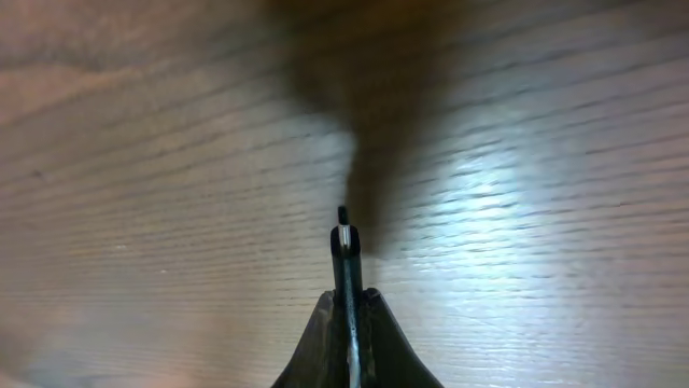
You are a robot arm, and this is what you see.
How far back from the lens is point (170,286) in mm?
138 mm
How far is point (166,49) away from point (588,324) in mm?
131 mm
What distance separates point (588,324) from the camera in mm?
102 mm
So how far away from us is point (145,246) in this picture in mm?
121 mm
Please compute the straight-line distance between point (170,286) and point (364,160). (in mm)
104 mm
How far from the camera would you say point (166,49) is in mm?
69 mm
